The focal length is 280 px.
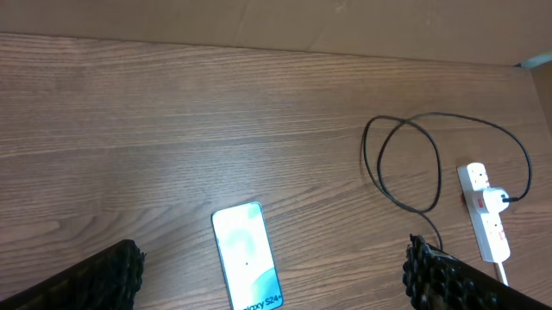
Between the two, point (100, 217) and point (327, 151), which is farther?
point (327, 151)

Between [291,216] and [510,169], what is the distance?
23.77 inches

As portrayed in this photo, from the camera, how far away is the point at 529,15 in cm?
55.1

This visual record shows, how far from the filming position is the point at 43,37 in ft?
1.257

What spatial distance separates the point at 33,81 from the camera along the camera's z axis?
0.368 metres

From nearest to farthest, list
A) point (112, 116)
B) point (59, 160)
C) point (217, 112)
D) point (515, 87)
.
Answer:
point (59, 160) < point (112, 116) < point (217, 112) < point (515, 87)

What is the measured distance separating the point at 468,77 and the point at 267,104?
56.2cm

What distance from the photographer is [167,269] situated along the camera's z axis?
0.377 meters

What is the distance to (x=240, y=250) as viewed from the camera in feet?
1.334

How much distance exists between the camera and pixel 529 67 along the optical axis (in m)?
0.819

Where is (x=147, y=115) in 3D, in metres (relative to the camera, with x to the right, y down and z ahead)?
(-0.189, -0.058, 0.410)

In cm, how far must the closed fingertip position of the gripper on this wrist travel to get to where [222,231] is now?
32.7

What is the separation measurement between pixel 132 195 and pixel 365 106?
17.45 inches

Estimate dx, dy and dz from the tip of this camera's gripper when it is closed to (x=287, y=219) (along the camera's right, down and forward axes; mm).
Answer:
(18, 69, 357)

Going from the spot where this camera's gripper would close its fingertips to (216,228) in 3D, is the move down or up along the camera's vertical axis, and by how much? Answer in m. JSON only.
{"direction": "down", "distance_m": 0.071}

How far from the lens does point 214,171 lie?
427 mm

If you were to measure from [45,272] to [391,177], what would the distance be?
1.811 ft

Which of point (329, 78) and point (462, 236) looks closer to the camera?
point (329, 78)

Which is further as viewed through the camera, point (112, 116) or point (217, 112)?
point (217, 112)

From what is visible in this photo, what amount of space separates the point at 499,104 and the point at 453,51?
229 millimetres

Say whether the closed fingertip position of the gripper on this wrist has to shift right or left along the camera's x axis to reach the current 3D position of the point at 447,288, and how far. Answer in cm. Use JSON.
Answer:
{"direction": "right", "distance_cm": 4.8}

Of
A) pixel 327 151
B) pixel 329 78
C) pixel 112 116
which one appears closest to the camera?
pixel 112 116

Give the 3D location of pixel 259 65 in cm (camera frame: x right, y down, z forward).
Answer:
(-3.1, -16.0, 49.5)

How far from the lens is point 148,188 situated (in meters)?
0.390

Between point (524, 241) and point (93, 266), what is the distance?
2.851ft

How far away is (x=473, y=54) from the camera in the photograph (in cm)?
67.7

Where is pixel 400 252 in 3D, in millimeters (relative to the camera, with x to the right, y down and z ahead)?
(230, 181, 518)
